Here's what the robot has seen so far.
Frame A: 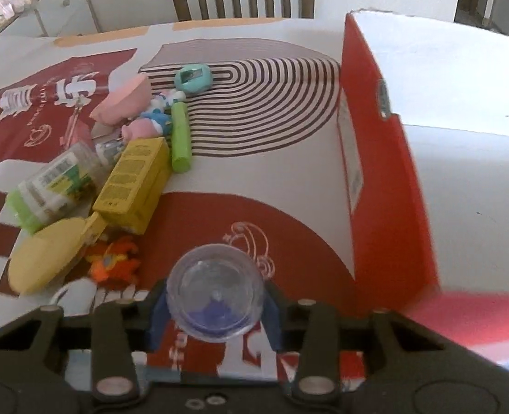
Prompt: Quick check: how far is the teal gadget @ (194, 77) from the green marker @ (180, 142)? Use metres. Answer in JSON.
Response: {"value_m": 0.097}

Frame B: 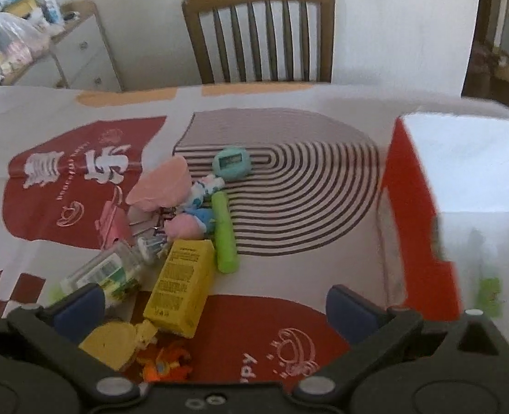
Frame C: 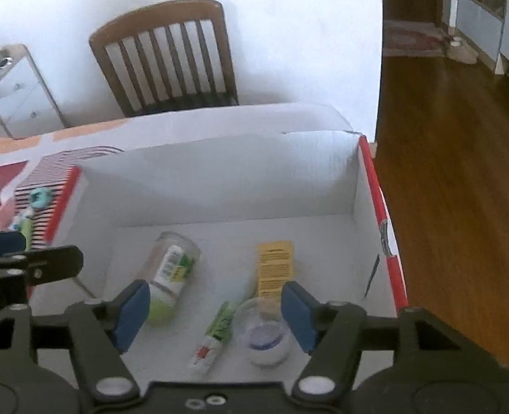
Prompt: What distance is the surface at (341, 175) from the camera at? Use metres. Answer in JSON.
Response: {"value_m": 0.315}

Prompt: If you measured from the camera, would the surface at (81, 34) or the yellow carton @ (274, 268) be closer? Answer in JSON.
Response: {"value": "yellow carton @ (274, 268)"}

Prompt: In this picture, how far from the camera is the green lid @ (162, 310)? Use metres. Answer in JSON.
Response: {"value_m": 0.281}

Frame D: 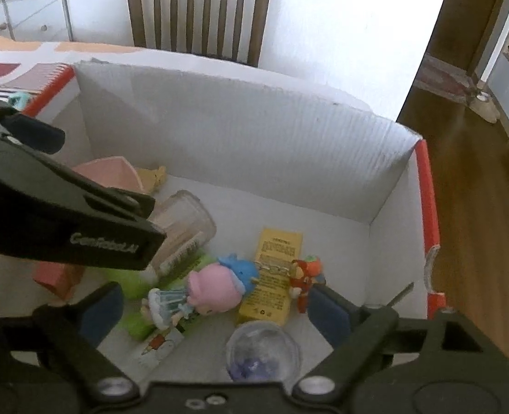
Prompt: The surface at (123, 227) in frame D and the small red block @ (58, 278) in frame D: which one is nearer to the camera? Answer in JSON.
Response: {"value": "surface at (123, 227) in frame D"}

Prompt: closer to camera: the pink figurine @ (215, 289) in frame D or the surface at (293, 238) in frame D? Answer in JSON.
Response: {"value": "pink figurine @ (215, 289) in frame D"}

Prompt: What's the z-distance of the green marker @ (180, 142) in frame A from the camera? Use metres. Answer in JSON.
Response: {"value_m": 0.268}

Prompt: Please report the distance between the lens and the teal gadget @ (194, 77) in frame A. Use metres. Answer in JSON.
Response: {"value_m": 0.325}

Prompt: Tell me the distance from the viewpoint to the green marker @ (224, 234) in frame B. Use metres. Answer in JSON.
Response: {"value_m": 0.281}

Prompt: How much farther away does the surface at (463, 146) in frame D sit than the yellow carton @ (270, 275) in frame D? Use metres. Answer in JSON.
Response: {"value_m": 1.487}

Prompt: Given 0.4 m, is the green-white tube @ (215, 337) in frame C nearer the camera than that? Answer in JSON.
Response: {"value": true}

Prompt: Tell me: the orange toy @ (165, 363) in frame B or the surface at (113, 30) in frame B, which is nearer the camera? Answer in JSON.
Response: {"value": "orange toy @ (165, 363) in frame B"}

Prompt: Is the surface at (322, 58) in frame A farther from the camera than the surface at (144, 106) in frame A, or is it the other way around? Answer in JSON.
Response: {"value": "surface at (322, 58) in frame A"}

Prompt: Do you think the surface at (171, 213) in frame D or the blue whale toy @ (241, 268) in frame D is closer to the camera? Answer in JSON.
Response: {"value": "blue whale toy @ (241, 268) in frame D"}

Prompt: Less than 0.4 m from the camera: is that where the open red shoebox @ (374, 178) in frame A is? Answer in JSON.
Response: {"value": true}

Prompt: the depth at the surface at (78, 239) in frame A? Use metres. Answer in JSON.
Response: {"value_m": 0.213}

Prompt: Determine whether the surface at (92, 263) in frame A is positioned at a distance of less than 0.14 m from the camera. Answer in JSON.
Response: {"value": false}

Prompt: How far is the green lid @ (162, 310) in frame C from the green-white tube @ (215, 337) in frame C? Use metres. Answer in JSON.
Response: {"value_m": 0.052}

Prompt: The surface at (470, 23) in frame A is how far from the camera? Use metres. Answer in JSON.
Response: {"value_m": 1.965}

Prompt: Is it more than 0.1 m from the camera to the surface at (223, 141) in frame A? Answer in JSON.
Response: {"value": true}

